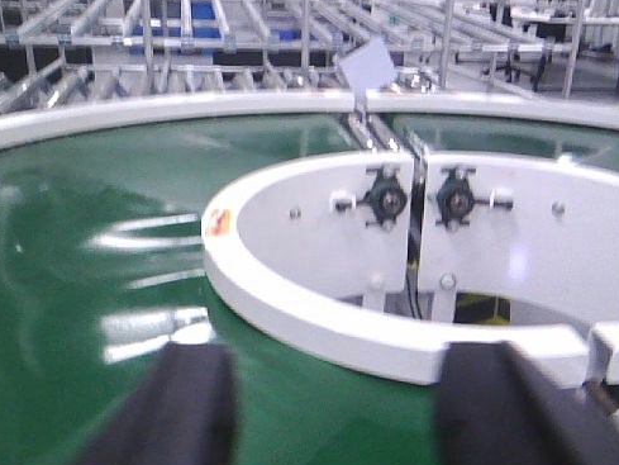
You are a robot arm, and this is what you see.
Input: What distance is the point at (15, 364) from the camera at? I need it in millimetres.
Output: 524 mm
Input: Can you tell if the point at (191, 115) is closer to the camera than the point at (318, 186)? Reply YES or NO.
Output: NO
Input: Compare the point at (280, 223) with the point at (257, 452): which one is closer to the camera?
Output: The point at (257, 452)
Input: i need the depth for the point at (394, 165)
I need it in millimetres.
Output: 954 mm
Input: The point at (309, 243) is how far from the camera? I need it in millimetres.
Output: 925 mm
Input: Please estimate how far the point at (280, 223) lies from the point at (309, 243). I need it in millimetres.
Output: 75 mm
